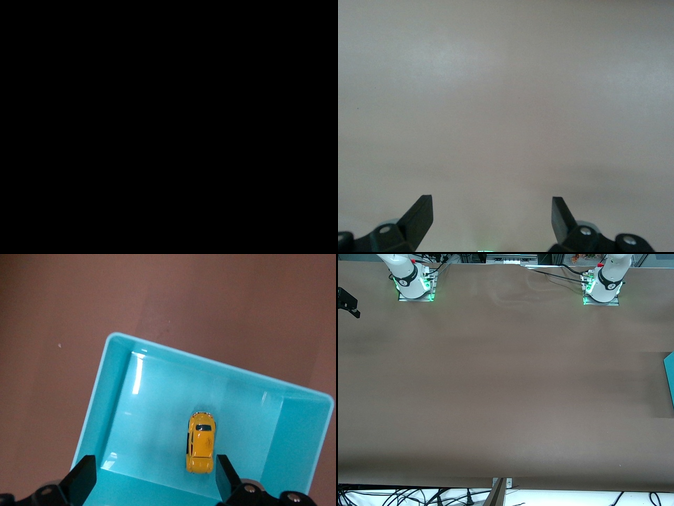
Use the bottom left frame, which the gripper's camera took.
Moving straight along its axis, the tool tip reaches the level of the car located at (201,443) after 15.2 cm.
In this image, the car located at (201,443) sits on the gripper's right.
